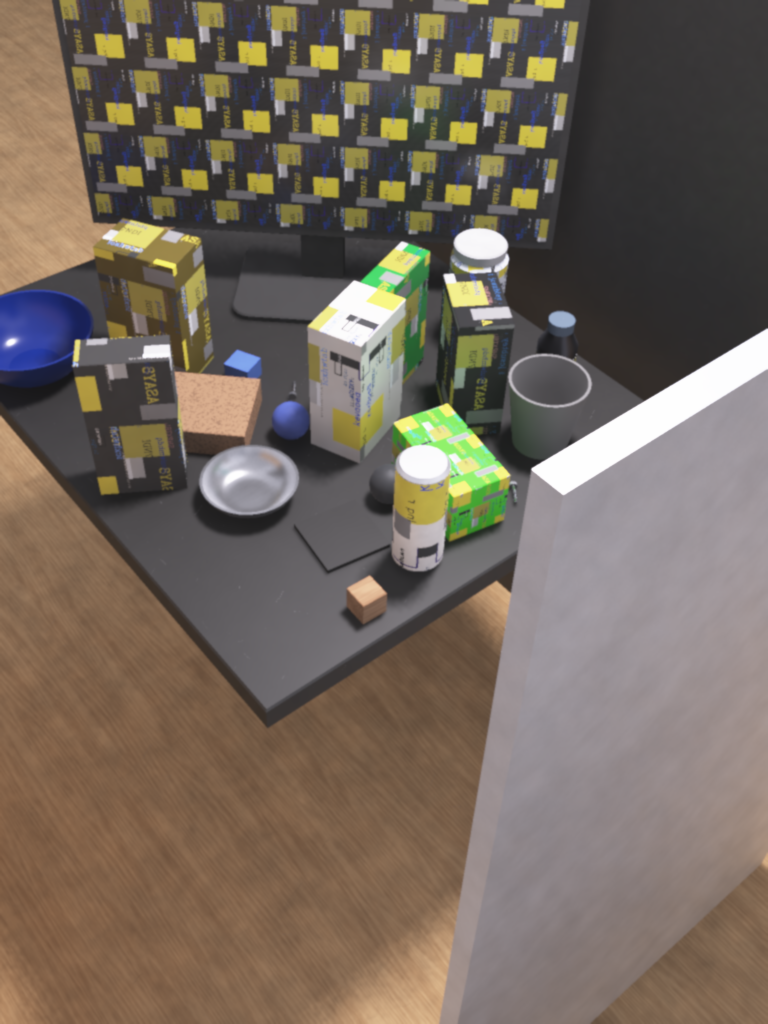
How far off is the box at <132, 413> from whoever took this picture? Use meters.
1.14

I need to know which is nearer the camera, point <122, 656> or the ball at <383, 483>.
ball at <383, 483>

Say how far the ball at <383, 483> is from the cube at <366, 599>. Use meters.
0.15

what depth is the cube at <366, 599> at
Use meters.
1.09

What's the distance from my viewpoint to point <409, 512>? Use meters.
1.09

How far from point <148, 174> is the box at <132, 413>? Use meters.
0.40

Where along the depth axis is point <452, 318>, counting from the camera? Use meters.
1.21

Does point <148, 174> fall at a range of less than 2.4 m from the camera? Write 1 for yes and 0 for no.
1

